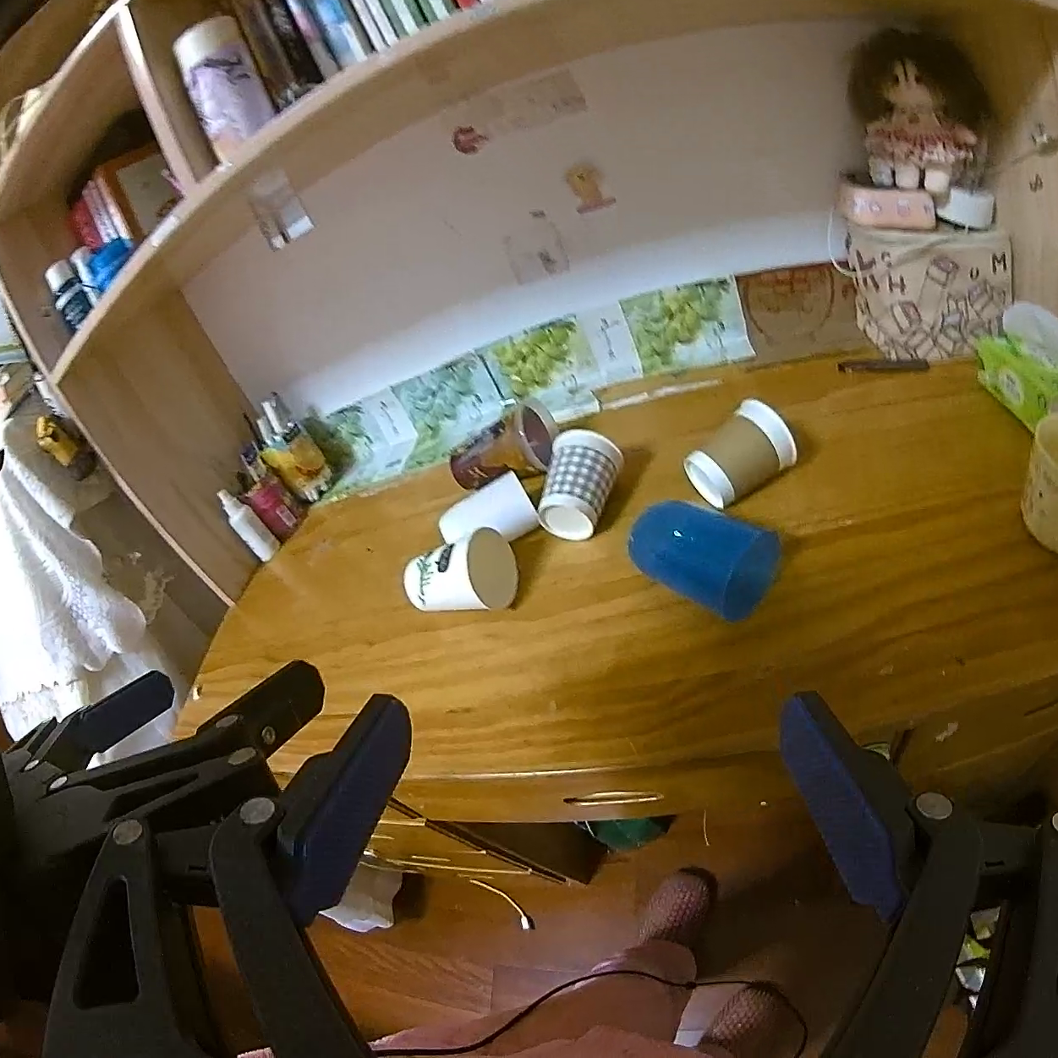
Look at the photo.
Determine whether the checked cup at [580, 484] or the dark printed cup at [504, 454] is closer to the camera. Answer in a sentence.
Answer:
Weighing the checked cup at [580, 484] against the dark printed cup at [504, 454] for camera distance, the nearer is the checked cup.
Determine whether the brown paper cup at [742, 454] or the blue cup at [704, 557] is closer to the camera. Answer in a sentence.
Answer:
Weighing the brown paper cup at [742, 454] against the blue cup at [704, 557] for camera distance, the nearer is the blue cup.
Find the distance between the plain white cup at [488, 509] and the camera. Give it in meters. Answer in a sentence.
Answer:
The z-distance from the camera to the plain white cup at [488, 509] is 0.489 m.
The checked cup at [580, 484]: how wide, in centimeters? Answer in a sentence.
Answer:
The breadth of the checked cup at [580, 484] is about 6.1 cm.
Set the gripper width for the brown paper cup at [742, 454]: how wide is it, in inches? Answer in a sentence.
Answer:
Width-wise, the brown paper cup at [742, 454] comes in at 2.5 in.
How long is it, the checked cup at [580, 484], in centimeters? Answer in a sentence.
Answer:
At its longest, the checked cup at [580, 484] measures roughly 10.5 cm.
